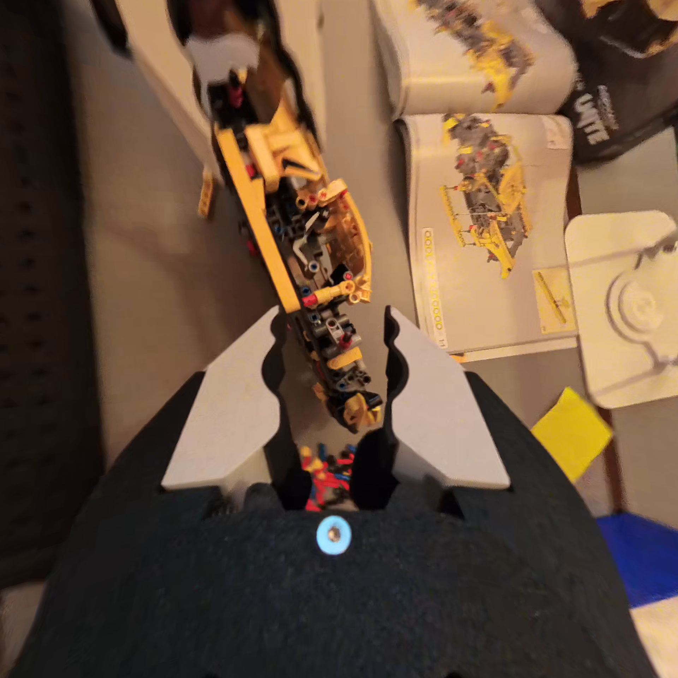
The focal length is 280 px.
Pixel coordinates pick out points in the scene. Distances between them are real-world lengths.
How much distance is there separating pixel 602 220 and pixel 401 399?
423 millimetres

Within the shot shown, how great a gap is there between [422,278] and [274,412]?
259 millimetres

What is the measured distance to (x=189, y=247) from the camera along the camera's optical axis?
0.262 meters

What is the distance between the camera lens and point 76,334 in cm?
23.1

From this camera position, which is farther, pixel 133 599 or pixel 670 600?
pixel 670 600

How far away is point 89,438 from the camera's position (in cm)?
23.0

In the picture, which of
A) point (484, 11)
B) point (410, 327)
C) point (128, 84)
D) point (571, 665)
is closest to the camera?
point (571, 665)

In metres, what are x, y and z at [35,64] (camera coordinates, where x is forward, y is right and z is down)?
(0.229, -0.244, -0.220)

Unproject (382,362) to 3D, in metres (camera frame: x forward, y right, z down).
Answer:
(0.289, 0.044, 0.024)

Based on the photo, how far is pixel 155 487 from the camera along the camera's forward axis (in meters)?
0.061

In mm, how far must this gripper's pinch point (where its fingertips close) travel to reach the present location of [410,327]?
49

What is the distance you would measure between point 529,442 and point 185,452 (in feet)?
0.273

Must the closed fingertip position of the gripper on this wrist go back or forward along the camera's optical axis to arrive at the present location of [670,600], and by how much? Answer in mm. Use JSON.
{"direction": "forward", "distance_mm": 74}

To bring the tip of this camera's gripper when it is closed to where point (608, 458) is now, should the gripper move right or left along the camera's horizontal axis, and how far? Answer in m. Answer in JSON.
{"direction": "right", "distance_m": 0.309}

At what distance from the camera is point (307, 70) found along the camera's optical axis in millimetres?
149

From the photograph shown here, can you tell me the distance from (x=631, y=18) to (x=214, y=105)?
0.394 metres

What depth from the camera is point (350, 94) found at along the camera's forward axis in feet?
0.971

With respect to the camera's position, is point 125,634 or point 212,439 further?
point 212,439

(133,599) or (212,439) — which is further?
(212,439)

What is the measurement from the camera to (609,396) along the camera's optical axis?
0.327m

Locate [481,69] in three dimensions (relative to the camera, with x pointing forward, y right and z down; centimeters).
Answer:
(28.2, 14.2, -26.7)

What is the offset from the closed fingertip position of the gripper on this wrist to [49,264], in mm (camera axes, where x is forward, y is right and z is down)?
(73, -228, -44)

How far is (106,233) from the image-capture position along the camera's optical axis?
0.822 ft

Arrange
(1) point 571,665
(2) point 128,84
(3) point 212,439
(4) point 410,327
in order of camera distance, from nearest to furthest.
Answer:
(1) point 571,665, (3) point 212,439, (4) point 410,327, (2) point 128,84

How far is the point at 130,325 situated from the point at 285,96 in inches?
8.54

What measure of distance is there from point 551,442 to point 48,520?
46.5 cm

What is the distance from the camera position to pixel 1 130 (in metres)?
0.222
